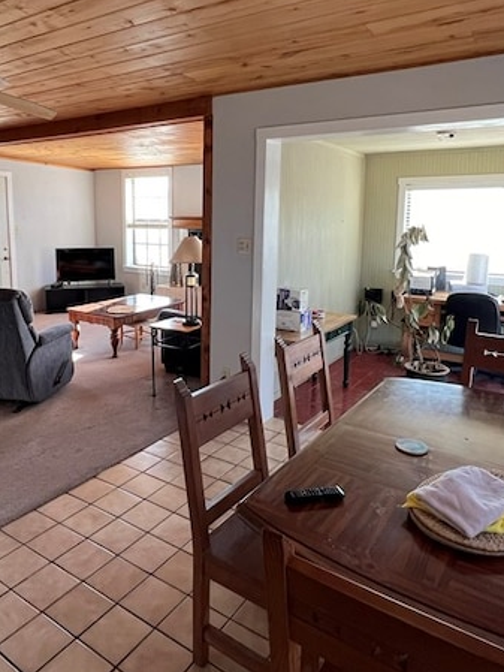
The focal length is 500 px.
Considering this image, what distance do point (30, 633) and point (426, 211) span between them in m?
5.30

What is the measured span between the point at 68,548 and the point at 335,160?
4250 mm

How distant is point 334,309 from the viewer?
562 cm

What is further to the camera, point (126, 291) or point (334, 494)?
point (126, 291)

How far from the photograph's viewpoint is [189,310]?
479 cm

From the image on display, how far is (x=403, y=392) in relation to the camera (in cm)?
223

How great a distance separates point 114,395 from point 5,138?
9.29 feet

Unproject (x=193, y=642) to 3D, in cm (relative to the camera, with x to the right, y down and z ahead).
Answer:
(-21, 101, 178)

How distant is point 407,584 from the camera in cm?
112

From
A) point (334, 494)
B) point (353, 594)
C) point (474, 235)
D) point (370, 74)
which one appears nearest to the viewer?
point (353, 594)

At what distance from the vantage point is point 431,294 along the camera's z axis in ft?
17.5

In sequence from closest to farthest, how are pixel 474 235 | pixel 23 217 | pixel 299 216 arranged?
pixel 299 216
pixel 474 235
pixel 23 217

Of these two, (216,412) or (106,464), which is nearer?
(216,412)

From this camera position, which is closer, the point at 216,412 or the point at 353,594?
the point at 353,594

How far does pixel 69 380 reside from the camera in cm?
431

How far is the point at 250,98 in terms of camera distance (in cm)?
321

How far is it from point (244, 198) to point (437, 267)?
3072 millimetres

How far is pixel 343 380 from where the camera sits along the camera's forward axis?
15.0 ft

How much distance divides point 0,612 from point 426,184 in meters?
5.36

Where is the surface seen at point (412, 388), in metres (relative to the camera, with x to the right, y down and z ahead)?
(0.67, 0.20, 2.27)

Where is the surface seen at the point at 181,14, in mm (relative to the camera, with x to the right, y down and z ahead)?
(-292, -1327, 1883)

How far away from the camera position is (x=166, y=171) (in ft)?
24.2

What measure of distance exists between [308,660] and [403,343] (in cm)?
420
